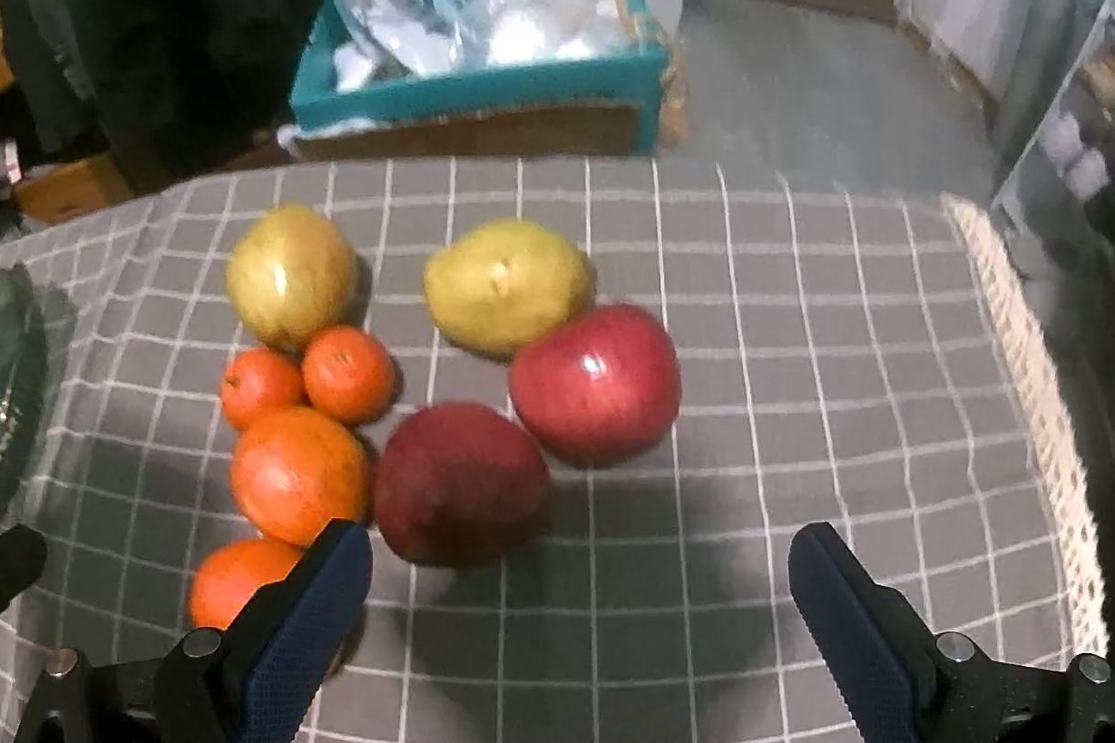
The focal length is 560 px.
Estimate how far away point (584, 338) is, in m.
0.216
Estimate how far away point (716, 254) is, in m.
0.307
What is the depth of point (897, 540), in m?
0.233
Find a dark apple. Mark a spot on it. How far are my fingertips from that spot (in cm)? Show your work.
Where the fingertips would meet: at (586, 533), depth ≈ 12.9 cm
Dark apple: at (460, 485), depth ≈ 18.8 cm
Forward = object depth − fingertip depth = 18.8 − 12.9 = 5.9 cm
Right of the fingertips ≈ -4.3 cm
Down from the fingertips ≈ 0.1 cm
Total distance = √(forward² + right² + down²) = √(5.9² + (-4.3)² + 0.1²) = 7.3 cm
